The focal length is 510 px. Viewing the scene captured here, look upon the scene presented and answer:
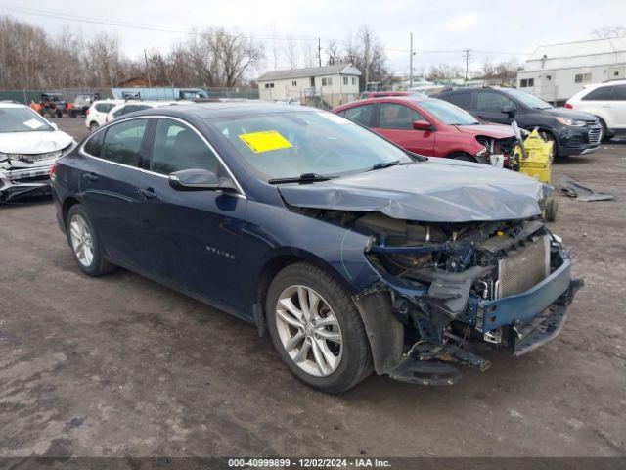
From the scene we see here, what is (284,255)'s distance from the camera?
120 inches

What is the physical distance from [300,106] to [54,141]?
6.44 metres

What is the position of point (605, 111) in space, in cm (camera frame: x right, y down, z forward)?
(816, -345, 1410)

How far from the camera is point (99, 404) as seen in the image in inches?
119

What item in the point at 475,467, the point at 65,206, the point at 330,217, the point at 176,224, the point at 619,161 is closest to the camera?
the point at 475,467

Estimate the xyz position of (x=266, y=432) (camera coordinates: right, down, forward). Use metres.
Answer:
(-0.25, 1.07, 2.74)

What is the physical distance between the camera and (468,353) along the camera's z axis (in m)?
2.77

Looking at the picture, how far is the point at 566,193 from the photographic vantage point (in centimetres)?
842

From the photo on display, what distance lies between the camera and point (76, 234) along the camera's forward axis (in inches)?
206

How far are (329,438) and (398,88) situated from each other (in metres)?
54.2

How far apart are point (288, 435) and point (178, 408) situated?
707 millimetres

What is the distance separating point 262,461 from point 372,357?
792 millimetres

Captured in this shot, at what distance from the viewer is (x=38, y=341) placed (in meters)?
3.86

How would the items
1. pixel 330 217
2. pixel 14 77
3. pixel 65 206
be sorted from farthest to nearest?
pixel 14 77 > pixel 65 206 > pixel 330 217

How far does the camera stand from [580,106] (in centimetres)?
1444

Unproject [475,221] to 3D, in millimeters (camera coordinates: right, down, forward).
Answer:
(884, -72, 2748)

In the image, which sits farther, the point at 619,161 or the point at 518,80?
the point at 518,80

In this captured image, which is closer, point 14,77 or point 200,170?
point 200,170

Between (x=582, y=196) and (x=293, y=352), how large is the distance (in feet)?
21.9

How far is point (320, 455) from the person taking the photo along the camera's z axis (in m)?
2.56

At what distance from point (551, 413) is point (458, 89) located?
1082cm

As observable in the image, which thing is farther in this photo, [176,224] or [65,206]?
[65,206]

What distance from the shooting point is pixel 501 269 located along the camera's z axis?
110 inches
